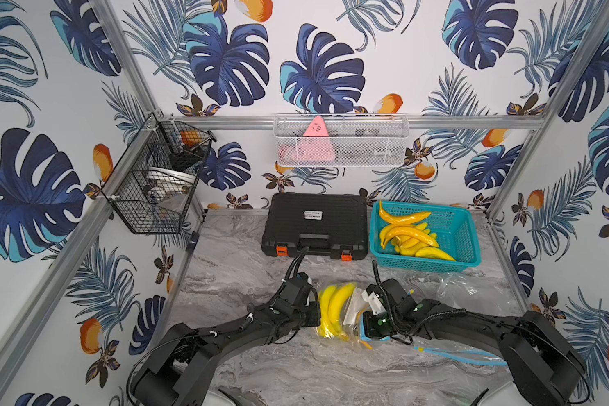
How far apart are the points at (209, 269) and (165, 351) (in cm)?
64.1
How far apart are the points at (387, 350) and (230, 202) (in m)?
0.841
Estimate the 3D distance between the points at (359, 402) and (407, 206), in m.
0.675
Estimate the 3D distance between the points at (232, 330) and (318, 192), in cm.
77.6
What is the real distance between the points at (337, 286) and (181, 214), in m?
0.480
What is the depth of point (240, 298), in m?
0.996
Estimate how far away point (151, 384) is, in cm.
45.1
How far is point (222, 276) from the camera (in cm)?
105.2
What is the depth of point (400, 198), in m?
1.242
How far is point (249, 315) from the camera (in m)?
0.589
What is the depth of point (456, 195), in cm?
124.0
